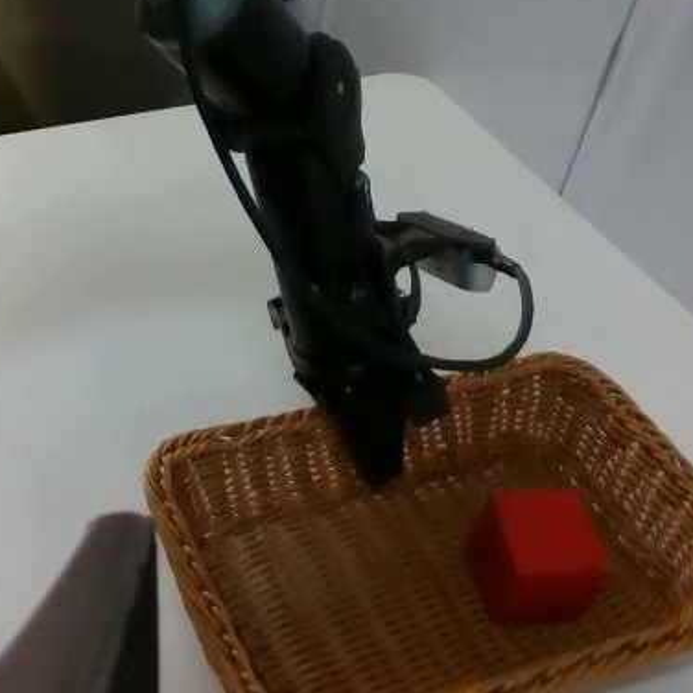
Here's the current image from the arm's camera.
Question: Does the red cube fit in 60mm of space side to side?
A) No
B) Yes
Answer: A)

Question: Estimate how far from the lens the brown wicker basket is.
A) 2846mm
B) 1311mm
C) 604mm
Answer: C)

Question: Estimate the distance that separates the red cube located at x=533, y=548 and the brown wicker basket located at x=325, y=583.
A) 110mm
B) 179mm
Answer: A)

